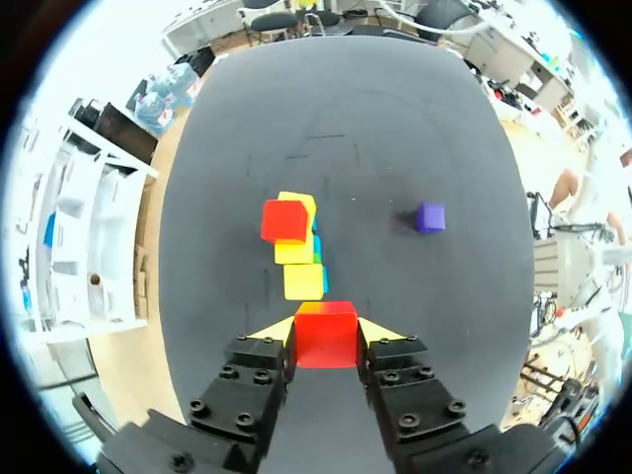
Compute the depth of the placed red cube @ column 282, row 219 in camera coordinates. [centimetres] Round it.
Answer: Approximately 15 centimetres
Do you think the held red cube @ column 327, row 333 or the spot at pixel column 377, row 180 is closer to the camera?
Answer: The held red cube @ column 327, row 333
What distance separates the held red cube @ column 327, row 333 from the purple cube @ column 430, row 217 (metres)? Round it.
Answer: Approximately 0.20 metres
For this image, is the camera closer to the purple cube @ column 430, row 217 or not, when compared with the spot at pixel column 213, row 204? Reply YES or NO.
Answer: YES
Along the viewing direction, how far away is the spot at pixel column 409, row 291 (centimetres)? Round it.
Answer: Approximately 25 centimetres
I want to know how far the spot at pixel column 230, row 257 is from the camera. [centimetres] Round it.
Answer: Approximately 27 centimetres
